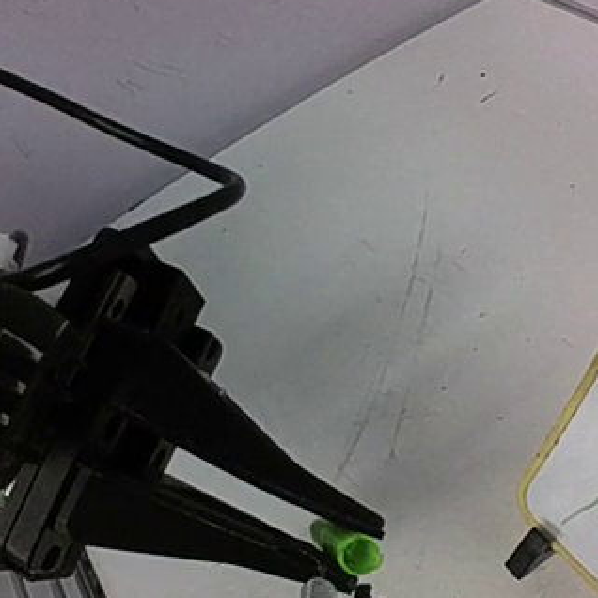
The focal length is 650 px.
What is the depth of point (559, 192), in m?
0.508
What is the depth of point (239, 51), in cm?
62.8
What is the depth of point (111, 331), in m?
0.166
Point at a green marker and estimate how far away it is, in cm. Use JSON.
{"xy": [356, 551], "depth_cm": 16.0}
